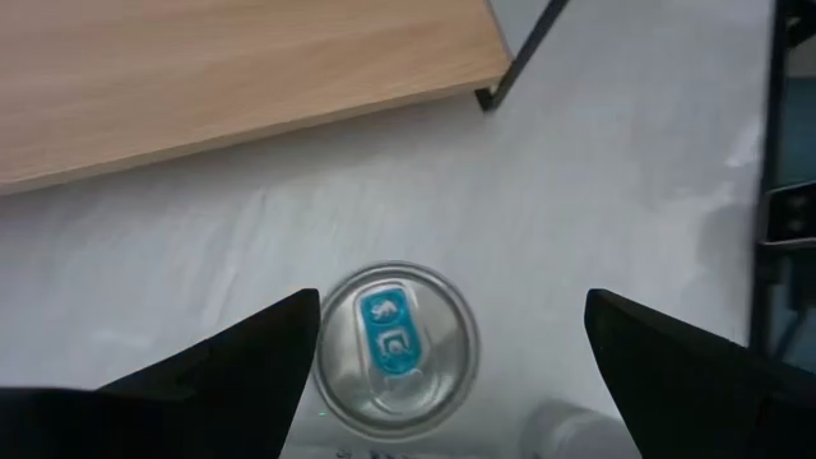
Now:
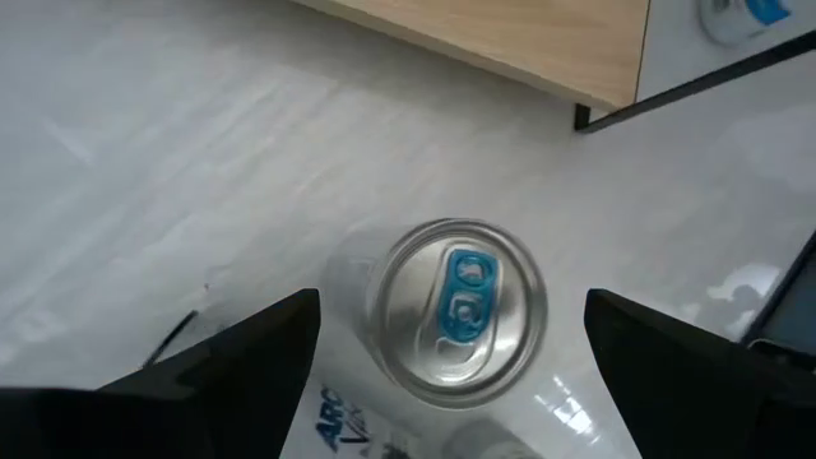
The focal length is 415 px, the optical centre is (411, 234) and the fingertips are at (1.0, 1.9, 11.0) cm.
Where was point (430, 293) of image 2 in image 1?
[359, 349]
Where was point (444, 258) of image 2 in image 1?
[356, 312]
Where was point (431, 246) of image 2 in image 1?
[341, 308]
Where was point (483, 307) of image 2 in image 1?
[409, 332]
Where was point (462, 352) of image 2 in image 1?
[411, 379]
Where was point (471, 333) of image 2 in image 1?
[409, 361]
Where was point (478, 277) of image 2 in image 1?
[393, 310]
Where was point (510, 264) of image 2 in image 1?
[417, 283]
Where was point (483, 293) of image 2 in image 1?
[404, 321]
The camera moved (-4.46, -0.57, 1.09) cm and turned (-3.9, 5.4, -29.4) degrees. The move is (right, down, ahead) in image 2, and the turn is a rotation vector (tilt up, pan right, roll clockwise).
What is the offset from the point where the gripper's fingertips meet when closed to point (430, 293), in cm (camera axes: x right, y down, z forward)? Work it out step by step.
In image 1: (359, 349)
Lens distortion: small
With the camera's turn undone = (359, 349) rotated by (3.9, -5.4, 29.4) degrees = (278, 272)
Disparity in x = 278 - 430 = -152 px
Pixels from centre = 278 - 411 = -133 px
Depth = (focal length × move right - pixels from centre × move ahead) / disparity = (415 × (-4.46) - (-133) × 1.09) / (-152) = (-1850.9 - (-144.97)) / (-152) = -1705.93 / (-152) = 11.2 cm
Right of the camera = (x - centre x) × depth / focal length = (430 - 411) × 11.2 / 415 = 0.5 cm
Down from the camera = (y - centre y) × depth / focal length = (293 - 234) × 11.2 / 415 = 1.6 cm
From the fingertips = (right, down, depth) - fingertips = (0.5, 1.6, 11.2) - (1.0, 1.9, 11.0) = (-0.5, -0.3, 0.2) cm
If I closed now, would that point be between the fingertips? yes
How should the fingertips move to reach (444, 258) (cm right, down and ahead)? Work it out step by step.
In image 1: (356, 312)
Lens distortion: small
With the camera's turn undone = (356, 312) rotated by (3.9, -5.4, 29.4) degrees = (293, 238)
Disparity in x = 293 - 444 = -151 px
Pixels from centre = 293 - 411 = -118 px
Depth = (focal length × move right - pixels from centre × move ahead) / disparity = (415 × (-4.46) - (-118) × 1.09) / (-151) = (-1850.9 - (-128.62)) / (-151) = -1722.28 / (-151) = 11.4 cm
Right of the camera = (x - centre x) × depth / focal length = (444 - 411) × 11.4 / 415 = 0.9 cm
Down from the camera = (y - centre y) × depth / focal length = (258 - 234) × 11.4 / 415 = 0.7 cm
From the fingertips = (right, down, depth) - fingertips = (0.9, 0.7, 11.4) - (1.0, 1.9, 11.0) = (-0.1, -1.2, 0.4) cm
If I closed now, would that point be between the fingertips? maybe
